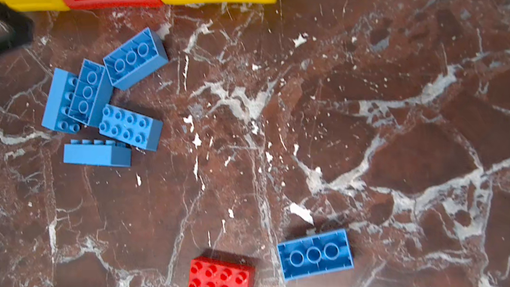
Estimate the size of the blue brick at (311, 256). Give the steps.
True size: about 6.4 cm
Opposite edges: (281, 263), (350, 248)
Apparent size = sqrt((350 - 281)^2 + (263 - 248)^2) = 71 px
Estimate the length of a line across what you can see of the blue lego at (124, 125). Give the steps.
True size: about 6.9 cm
Opposite edges: (102, 119), (159, 137)
Apparent size = sqrt((159 - 102)^2 + (137 - 119)^2) = 60 px
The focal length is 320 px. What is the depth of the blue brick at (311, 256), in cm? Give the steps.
Depth = focal length * true size / apparent size = 320 * 6.4 / 71 = 28.8 cm
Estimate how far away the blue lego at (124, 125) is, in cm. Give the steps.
Depth = focal length * true size / apparent size = 320 * 6.9 / 60 = 36.8 cm
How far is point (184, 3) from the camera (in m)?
0.322
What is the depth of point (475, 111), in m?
0.274
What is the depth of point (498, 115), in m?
0.270
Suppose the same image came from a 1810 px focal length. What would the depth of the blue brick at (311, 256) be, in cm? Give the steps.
Depth = focal length * true size / apparent size = 1810 * 6.4 / 71 = 163.2 cm
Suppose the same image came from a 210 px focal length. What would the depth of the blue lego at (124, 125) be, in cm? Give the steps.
Depth = focal length * true size / apparent size = 210 * 6.9 / 60 = 24.1 cm
